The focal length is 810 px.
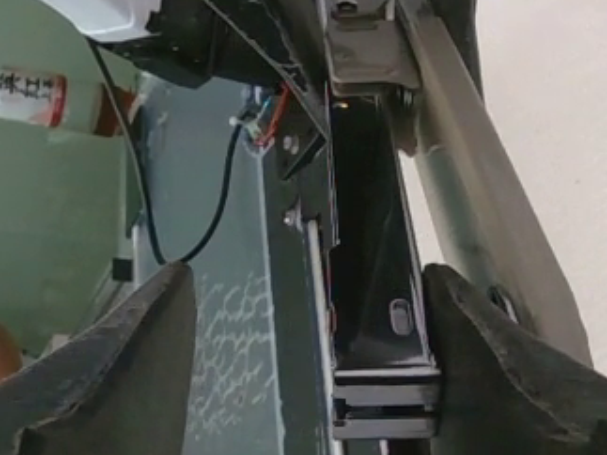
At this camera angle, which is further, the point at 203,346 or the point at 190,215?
the point at 190,215

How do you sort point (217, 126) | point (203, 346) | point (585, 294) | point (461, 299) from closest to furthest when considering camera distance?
1. point (461, 299)
2. point (585, 294)
3. point (203, 346)
4. point (217, 126)

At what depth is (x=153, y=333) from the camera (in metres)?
0.108

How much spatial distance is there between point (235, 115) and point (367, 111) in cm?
54.9

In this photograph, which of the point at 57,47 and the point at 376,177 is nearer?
the point at 376,177

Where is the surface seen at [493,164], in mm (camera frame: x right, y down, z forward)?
(40, -14, 171)

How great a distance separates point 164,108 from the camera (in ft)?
3.165

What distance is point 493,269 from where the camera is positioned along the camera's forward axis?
15.7 centimetres

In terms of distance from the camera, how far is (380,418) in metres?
0.132

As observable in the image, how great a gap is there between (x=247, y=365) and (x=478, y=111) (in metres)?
0.467

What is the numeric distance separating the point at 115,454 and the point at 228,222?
62.3 centimetres

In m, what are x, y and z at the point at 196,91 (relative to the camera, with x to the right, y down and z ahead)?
(-0.113, -0.145, 0.853)

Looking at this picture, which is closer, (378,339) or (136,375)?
(136,375)

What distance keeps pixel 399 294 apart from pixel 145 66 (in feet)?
1.497

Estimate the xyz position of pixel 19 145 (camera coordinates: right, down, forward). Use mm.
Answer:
(-625, -181, 1778)

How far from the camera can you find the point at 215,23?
563mm

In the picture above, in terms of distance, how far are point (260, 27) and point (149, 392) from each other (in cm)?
12.7

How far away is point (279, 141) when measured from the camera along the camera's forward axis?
61.1 cm

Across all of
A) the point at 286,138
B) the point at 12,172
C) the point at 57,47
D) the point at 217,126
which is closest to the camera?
the point at 286,138

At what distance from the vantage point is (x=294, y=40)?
20.9cm

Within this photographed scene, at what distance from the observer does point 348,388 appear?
130 millimetres

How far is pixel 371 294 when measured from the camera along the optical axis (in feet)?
0.465

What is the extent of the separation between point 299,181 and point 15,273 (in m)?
1.474
